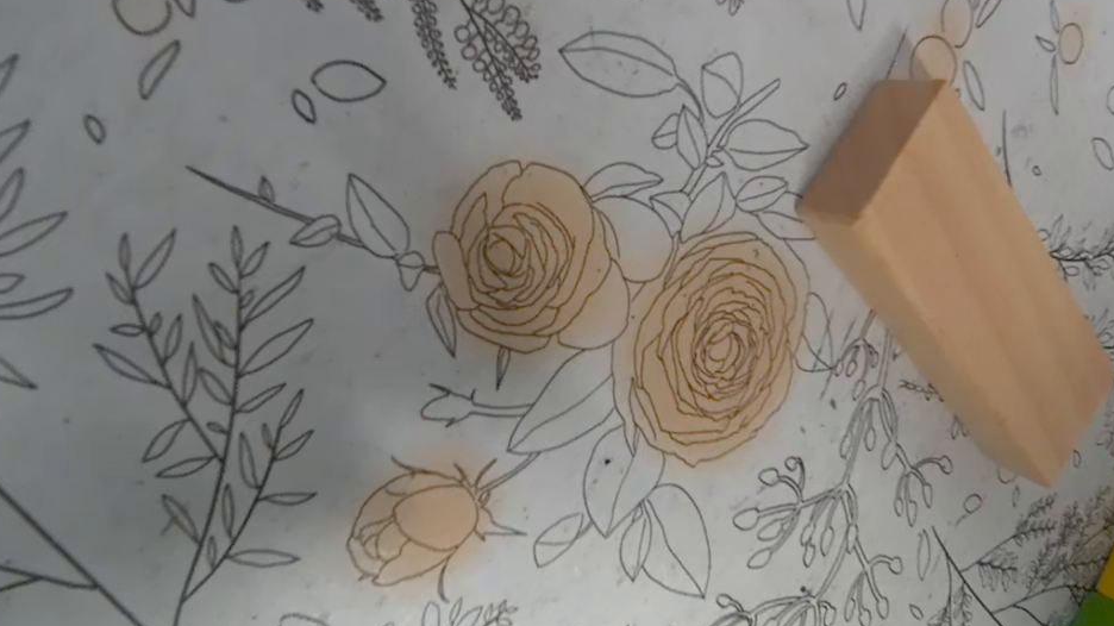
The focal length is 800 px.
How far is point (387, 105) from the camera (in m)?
0.10
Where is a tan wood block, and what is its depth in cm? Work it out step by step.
Position in the image: (957, 280)
Edges: (878, 317), (1036, 229)
Size in pixels = √((1036 - 878)² + (317 - 229)²) = 181 px
Actual size ≈ 3.5 cm
Distance = focal length × actual size / size in pixels = 800 × 3.5 / 181 = 15.5 cm
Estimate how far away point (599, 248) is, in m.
0.12
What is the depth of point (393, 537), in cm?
11.6
